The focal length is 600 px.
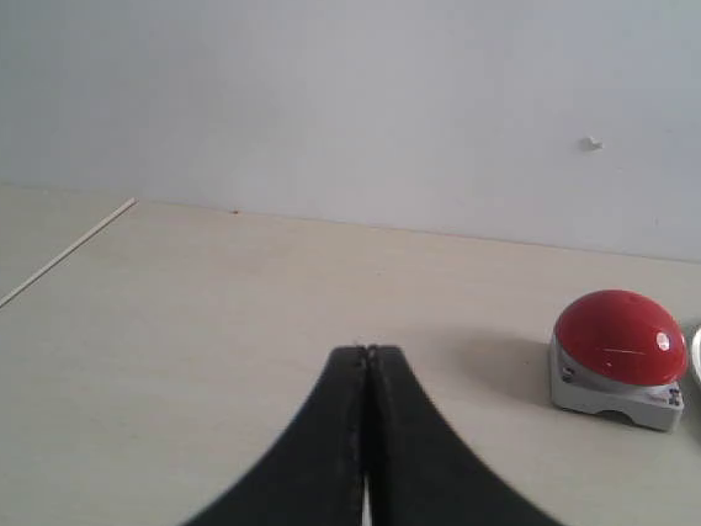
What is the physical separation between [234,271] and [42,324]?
172 mm

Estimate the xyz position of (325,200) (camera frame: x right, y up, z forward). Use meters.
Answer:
(-0.029, 0.073, 0.703)

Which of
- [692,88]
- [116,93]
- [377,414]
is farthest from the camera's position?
[116,93]

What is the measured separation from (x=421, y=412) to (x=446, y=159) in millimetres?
587

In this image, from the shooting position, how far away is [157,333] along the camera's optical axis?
0.510 metres

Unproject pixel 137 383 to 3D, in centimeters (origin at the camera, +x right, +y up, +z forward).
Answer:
(-15.5, -8.7, 45.3)

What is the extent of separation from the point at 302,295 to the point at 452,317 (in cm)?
14.1

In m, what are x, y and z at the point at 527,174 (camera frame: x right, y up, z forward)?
(0.192, 0.096, 0.650)

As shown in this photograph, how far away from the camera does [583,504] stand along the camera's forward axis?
37.2 centimetres

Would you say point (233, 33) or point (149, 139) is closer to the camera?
point (233, 33)

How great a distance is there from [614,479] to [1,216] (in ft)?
2.179

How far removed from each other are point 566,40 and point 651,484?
1.309ft

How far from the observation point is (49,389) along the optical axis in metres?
0.444

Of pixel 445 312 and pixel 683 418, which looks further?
pixel 445 312

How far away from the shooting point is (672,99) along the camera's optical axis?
0.588 meters

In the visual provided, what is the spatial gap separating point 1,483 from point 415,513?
0.384 m

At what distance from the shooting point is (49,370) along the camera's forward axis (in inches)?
18.25

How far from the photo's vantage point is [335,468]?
0.250ft

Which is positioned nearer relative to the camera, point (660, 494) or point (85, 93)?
point (660, 494)

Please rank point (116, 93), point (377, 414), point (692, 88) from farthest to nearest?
point (116, 93)
point (692, 88)
point (377, 414)

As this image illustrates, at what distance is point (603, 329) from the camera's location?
1.420ft

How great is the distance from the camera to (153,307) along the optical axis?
0.543 m

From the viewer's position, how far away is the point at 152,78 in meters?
0.656
